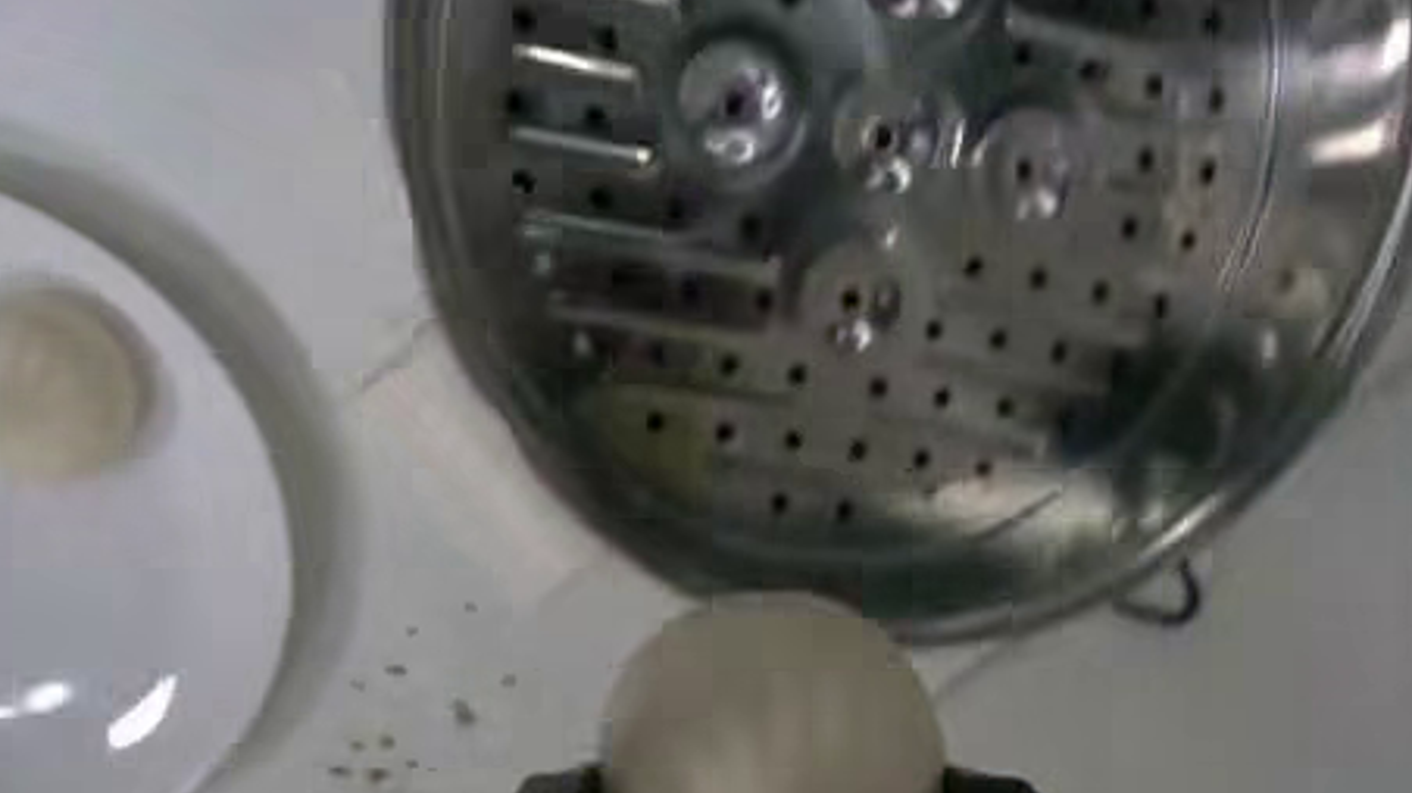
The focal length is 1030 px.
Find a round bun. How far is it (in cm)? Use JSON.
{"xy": [42, 401], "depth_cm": 42.8}
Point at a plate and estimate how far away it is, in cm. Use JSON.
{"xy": [64, 613], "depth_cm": 47.7}
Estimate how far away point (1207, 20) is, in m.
0.338
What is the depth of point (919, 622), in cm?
31.4
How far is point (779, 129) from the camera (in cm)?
32.8
